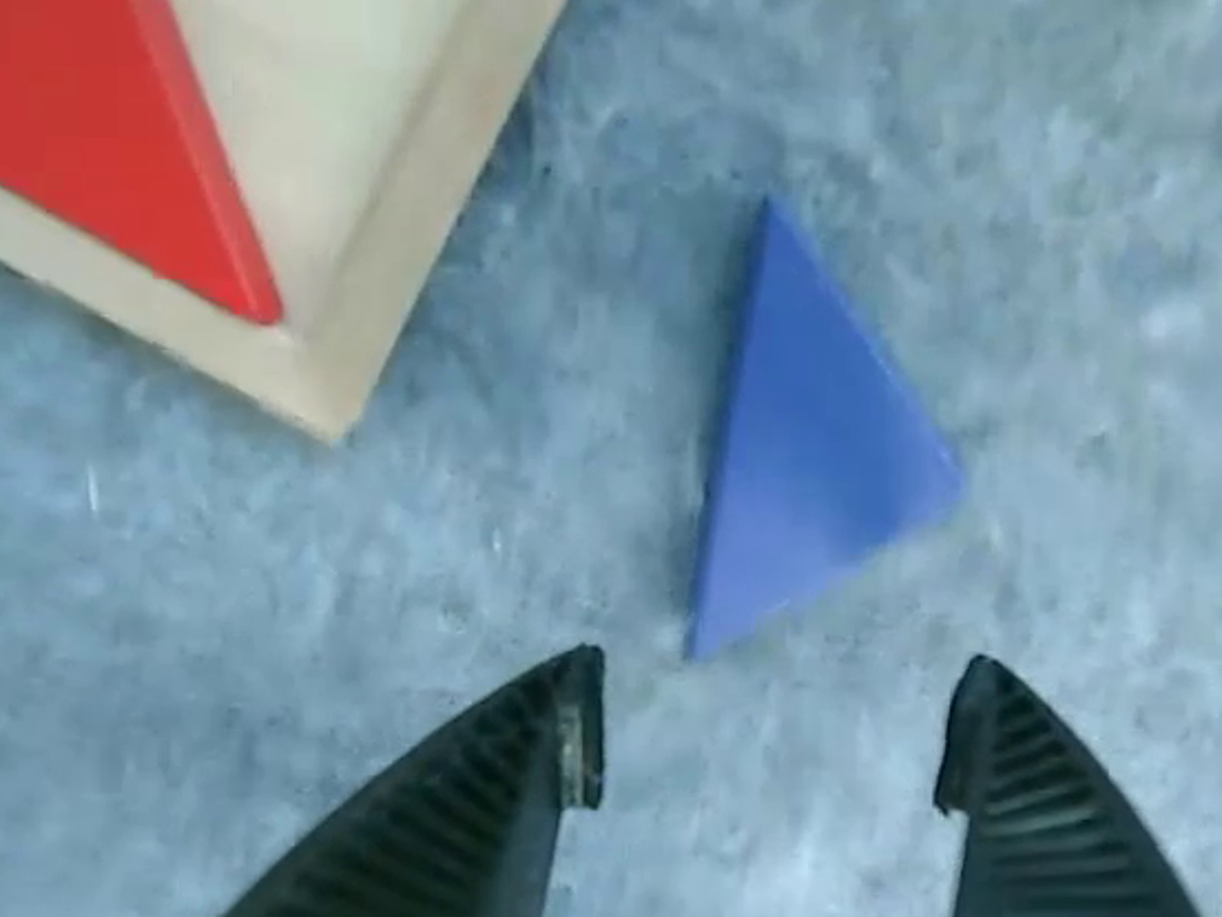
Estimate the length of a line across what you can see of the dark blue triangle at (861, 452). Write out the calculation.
Actual size ≈ 3.6 cm
Edge pixels: (719, 425), (962, 472)
Size in pixels = sqrt((962 - 719)^2 + (472 - 425)^2) = 248 px
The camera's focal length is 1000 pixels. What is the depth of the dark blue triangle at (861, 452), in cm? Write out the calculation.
Distance = focal length * actual size / size in pixels = 1000 * 3.6 / 248 = 14.5 cm
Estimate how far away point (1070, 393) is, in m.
0.14
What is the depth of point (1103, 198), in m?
0.14
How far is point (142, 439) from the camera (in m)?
0.14
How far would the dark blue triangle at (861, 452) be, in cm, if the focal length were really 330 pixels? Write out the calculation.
Distance = focal length * actual size / size in pixels = 330 * 3.6 / 248 = 4.8 cm
